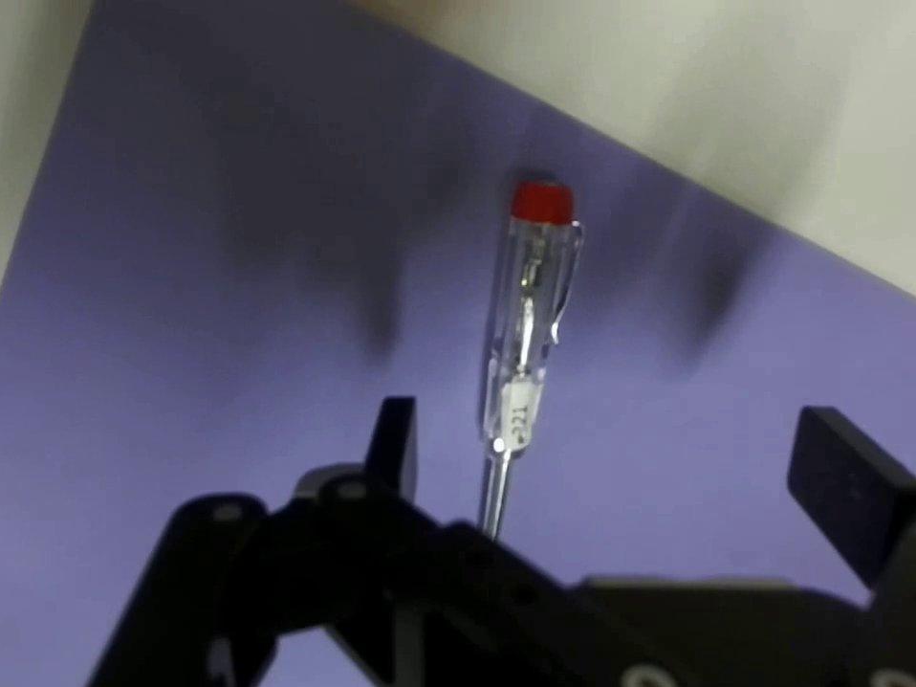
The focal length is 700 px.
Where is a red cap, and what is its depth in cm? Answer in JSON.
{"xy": [543, 204], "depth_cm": 16.8}
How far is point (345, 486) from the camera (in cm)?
11.5
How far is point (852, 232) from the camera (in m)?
0.201
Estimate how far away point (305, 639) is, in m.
0.218
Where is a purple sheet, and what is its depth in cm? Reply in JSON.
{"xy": [246, 290], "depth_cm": 18.2}
